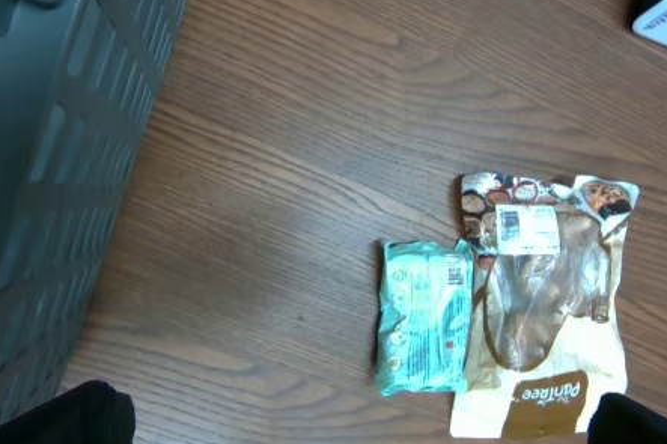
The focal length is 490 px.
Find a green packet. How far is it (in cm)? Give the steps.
Pixel: (428, 270)
Edges: (420, 392), (428, 243)
Size in the image = √((428 - 420)² + (392 - 243)²) = 149 px
Actual size ≈ 11.5 cm
Depth = focal length × actual size / size in the image = 490 × 11.5 / 149 = 37.8 cm
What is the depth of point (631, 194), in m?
0.410
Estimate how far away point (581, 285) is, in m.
0.404
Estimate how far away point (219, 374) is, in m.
0.378
